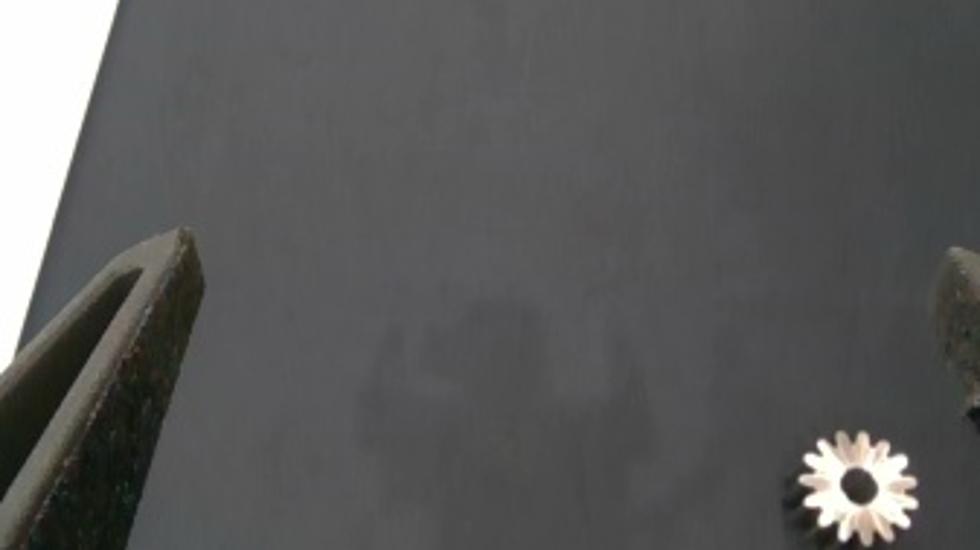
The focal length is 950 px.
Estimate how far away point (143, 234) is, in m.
0.494
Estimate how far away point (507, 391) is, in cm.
45.4
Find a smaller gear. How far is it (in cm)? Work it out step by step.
Location: (853, 475)
Edges: (818, 448), (898, 528)
Apparent size = sqrt((898 - 818)**2 + (528 - 448)**2) = 113 px
Real size ~ 4.8 cm
Distance from the camera = focal length * real size / apparent size = 950 * 4.8 / 113 = 40.4 cm
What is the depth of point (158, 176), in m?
0.510
